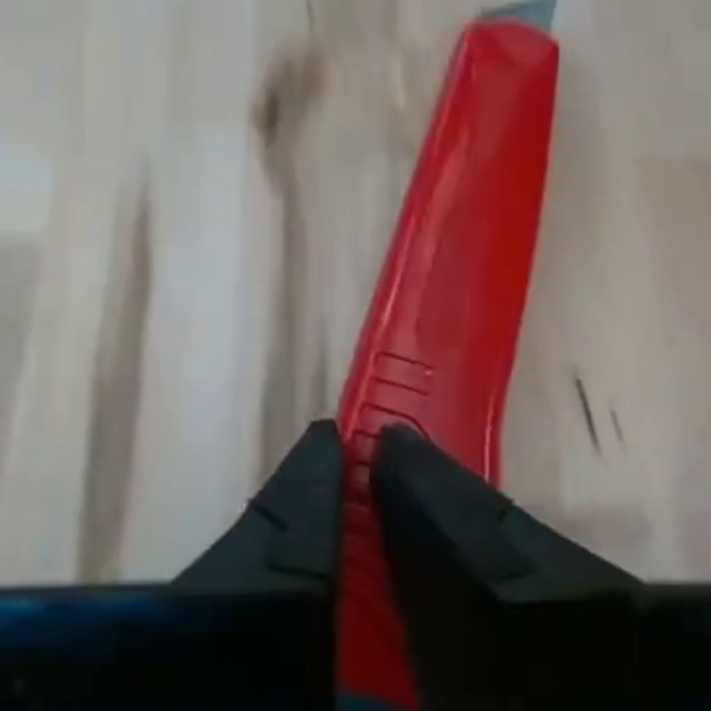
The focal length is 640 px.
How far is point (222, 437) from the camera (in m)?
0.12
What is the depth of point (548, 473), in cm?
11.6
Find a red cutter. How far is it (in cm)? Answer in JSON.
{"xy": [435, 352], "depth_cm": 11.5}
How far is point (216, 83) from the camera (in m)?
0.14
